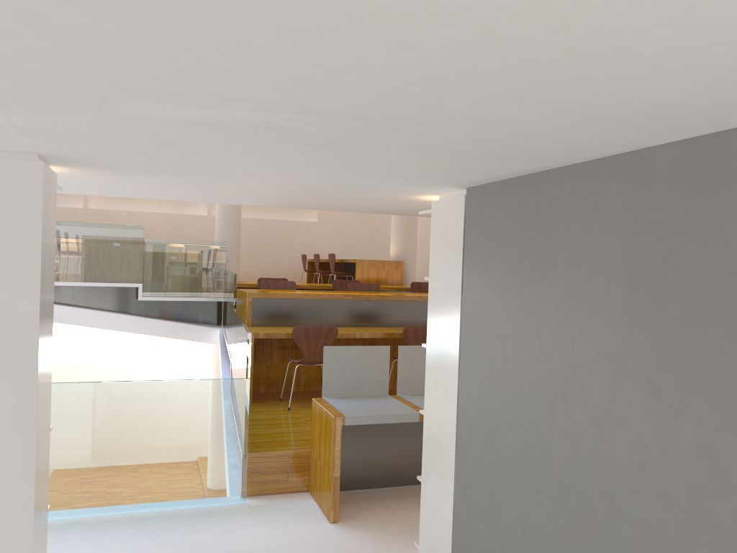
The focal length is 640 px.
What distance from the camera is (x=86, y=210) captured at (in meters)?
11.7

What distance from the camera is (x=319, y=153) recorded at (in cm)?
202

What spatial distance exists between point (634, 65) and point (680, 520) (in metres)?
1.15

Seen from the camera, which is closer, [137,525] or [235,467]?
[137,525]

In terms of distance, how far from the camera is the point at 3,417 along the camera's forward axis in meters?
2.21

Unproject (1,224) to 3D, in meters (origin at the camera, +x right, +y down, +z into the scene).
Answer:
(-1.26, -0.18, 2.20)

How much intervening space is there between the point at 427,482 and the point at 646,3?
2.59 m

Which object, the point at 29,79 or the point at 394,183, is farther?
the point at 394,183

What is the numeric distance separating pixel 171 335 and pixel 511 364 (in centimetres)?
701

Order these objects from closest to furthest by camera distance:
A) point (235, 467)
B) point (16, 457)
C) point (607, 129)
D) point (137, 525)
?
point (607, 129), point (16, 457), point (137, 525), point (235, 467)

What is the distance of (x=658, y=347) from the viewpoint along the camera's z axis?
5.54 feet

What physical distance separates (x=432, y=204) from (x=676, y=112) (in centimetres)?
175

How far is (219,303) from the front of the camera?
29.9 ft

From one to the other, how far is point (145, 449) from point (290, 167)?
7.17 feet

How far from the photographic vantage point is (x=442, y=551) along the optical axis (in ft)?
9.43

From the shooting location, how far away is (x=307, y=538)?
342cm

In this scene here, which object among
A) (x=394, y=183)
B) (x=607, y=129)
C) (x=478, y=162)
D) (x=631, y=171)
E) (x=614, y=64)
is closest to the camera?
(x=614, y=64)

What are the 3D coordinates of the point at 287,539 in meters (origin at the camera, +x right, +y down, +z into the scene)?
(-0.43, 1.40, 3.41)

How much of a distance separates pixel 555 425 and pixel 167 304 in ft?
24.7

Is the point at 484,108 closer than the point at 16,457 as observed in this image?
Yes

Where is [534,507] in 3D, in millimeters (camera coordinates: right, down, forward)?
(573, 799, 2205)

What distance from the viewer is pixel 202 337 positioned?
876 cm

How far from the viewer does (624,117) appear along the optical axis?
4.69ft
